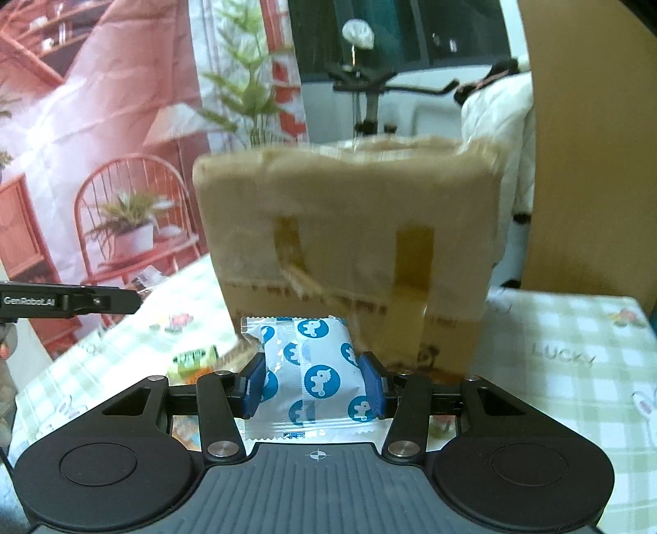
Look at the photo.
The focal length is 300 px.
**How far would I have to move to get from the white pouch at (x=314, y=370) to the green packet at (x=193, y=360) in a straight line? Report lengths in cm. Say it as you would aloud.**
Twenty-eight centimetres.

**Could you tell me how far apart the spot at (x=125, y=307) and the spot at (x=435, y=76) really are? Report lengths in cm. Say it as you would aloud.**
One hundred forty-four centimetres.

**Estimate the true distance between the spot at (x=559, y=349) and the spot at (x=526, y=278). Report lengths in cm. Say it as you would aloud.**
Thirty-two centimetres.

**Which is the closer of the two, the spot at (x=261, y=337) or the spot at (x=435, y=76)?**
The spot at (x=261, y=337).

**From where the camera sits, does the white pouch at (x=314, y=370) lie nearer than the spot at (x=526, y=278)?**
Yes.

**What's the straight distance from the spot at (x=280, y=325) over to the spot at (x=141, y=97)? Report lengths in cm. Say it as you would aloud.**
One hundred two centimetres.

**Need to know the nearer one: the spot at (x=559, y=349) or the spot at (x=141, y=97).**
The spot at (x=559, y=349).

